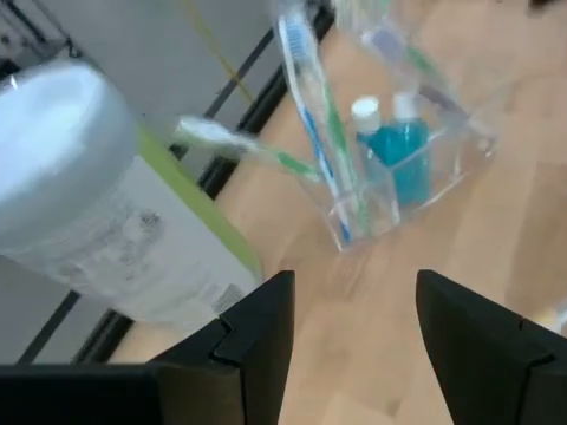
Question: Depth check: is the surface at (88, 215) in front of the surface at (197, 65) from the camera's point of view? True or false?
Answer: True.

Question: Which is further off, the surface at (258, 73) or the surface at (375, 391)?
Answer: surface at (258, 73)

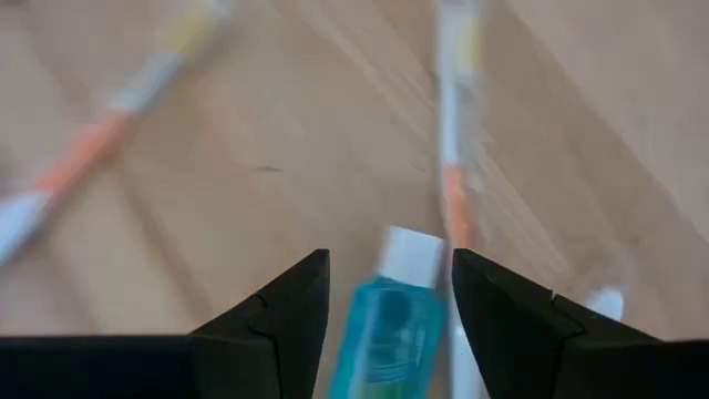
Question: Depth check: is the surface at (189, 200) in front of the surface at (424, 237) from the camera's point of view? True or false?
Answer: False.

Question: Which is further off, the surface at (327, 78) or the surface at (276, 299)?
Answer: surface at (327, 78)

